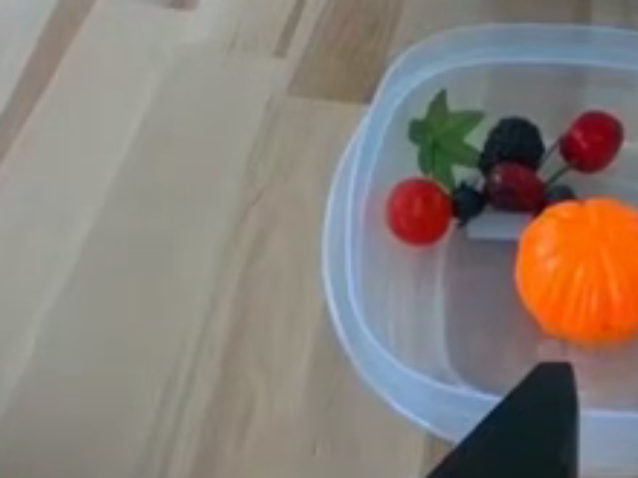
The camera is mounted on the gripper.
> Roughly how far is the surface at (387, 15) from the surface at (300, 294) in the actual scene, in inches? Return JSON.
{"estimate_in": 6.0}
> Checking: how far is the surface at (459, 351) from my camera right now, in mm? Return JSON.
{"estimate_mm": 324}
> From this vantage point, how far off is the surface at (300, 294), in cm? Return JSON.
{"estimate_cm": 34.6}
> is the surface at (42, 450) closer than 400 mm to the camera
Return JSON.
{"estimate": true}
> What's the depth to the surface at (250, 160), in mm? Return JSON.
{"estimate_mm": 385}
